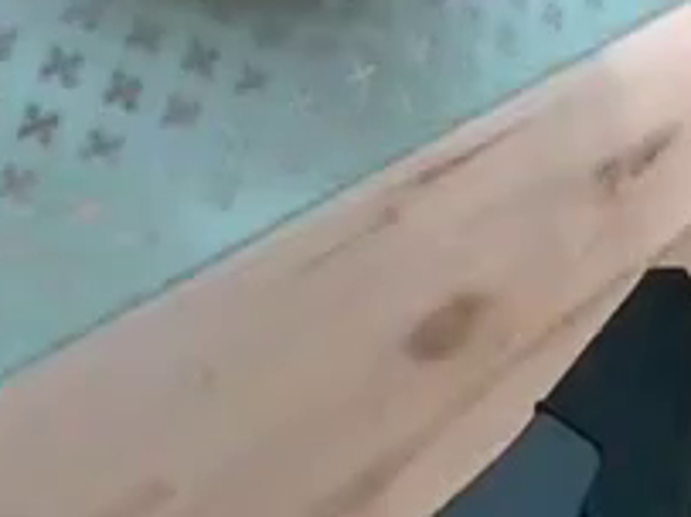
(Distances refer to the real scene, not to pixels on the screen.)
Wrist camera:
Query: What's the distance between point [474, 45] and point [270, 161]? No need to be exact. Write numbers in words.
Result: six centimetres
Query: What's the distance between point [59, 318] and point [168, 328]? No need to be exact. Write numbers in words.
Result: sixteen centimetres
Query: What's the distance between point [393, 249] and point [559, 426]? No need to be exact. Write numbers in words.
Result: thirty-four centimetres
